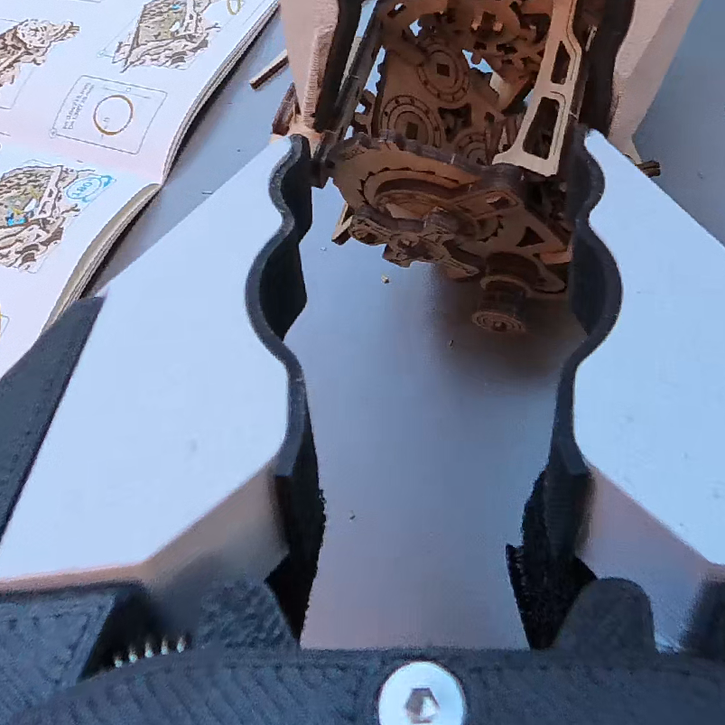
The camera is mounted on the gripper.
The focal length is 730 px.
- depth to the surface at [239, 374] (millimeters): 86
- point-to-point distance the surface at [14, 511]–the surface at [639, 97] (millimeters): 124
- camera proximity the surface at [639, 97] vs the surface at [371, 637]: surface at [639, 97]
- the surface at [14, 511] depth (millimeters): 76
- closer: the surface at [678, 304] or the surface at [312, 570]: surface at [678, 304]
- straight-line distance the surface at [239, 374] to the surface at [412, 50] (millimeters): 100
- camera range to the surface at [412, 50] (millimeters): 152
